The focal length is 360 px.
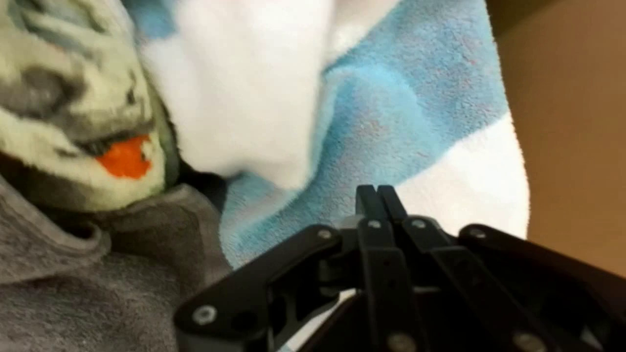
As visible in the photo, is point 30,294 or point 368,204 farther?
point 30,294

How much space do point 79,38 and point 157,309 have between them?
14.5 cm

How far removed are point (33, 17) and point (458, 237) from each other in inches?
6.74

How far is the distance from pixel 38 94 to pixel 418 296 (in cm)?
14.5

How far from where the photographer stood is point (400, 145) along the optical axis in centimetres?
20.8

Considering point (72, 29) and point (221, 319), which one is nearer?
point (221, 319)

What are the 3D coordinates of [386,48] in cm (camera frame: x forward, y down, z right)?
(22.7, -8.1, 4.5)

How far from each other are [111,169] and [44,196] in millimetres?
35

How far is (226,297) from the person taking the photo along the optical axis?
0.091 m

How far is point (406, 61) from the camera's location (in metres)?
0.234

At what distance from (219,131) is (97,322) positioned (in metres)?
0.122

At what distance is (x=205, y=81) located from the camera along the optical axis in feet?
0.591

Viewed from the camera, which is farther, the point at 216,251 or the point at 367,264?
the point at 216,251

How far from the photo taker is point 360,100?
20.2 centimetres

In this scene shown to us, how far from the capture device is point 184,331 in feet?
0.262

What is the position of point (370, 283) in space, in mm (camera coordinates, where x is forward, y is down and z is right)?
(90, 27, 14)

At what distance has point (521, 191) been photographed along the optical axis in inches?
9.30

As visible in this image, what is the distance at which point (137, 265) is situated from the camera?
0.205 metres

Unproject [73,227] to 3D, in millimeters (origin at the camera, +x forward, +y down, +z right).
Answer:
(178, 25, -120)

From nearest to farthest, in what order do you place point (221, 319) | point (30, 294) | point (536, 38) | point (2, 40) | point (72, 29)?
point (221, 319), point (2, 40), point (72, 29), point (30, 294), point (536, 38)

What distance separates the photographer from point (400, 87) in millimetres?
229

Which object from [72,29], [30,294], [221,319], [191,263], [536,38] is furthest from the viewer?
[536,38]

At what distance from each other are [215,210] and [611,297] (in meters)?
0.185
